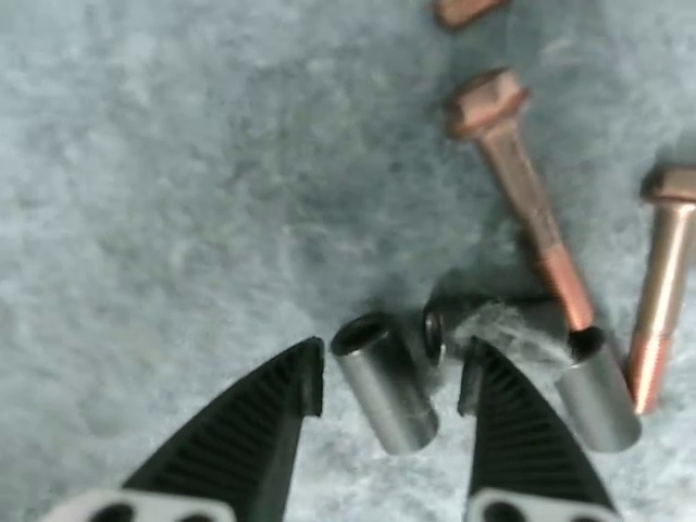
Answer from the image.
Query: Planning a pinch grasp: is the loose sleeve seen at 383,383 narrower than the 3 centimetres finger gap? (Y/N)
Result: Y
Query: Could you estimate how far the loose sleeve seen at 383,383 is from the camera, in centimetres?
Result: ~12.2 centimetres
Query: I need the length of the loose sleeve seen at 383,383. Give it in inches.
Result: ~1.5 inches
